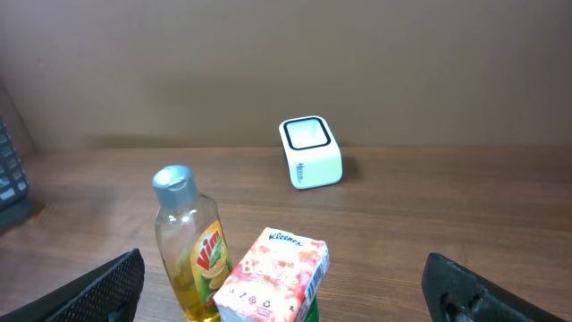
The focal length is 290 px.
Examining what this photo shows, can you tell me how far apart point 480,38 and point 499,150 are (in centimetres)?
20.5

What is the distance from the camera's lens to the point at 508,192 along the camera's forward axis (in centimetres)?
41.4

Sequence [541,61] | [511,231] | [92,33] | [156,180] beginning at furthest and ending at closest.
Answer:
[92,33] → [541,61] → [511,231] → [156,180]

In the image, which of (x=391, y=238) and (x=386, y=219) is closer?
(x=391, y=238)

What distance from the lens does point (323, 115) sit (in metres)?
0.612

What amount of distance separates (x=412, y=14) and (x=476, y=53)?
12.8 cm

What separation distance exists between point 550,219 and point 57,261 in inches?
25.62

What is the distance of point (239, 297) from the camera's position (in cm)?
17.8

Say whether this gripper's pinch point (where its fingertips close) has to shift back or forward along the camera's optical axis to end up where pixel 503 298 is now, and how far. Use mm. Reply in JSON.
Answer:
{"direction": "back", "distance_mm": 31}

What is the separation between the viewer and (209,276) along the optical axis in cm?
24.8

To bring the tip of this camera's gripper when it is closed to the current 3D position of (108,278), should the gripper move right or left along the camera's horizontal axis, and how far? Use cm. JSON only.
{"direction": "left", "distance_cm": 4.6}

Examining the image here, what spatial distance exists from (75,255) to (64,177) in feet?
1.149

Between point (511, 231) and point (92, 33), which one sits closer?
point (511, 231)

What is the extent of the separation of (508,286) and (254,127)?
52.2 centimetres

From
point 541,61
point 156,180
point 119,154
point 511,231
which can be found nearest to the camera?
point 156,180

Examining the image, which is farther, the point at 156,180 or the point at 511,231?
the point at 511,231

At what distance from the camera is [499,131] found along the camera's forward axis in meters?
0.535

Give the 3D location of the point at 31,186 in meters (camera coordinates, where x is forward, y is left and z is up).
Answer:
(0.643, 0.563, -0.058)

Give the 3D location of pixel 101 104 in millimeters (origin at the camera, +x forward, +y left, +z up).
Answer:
(760, 480, 148)

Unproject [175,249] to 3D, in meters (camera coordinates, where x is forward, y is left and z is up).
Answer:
(0.235, 0.087, -0.072)

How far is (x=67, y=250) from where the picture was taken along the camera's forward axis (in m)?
0.417

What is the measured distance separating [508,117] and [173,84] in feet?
2.254

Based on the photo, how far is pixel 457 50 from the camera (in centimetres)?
49.3

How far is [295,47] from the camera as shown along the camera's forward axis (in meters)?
0.562

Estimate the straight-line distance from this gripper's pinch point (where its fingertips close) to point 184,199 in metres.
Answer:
0.154

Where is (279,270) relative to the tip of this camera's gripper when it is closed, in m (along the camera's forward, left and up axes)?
(0.099, 0.002, -0.039)

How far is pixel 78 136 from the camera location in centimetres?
83.9
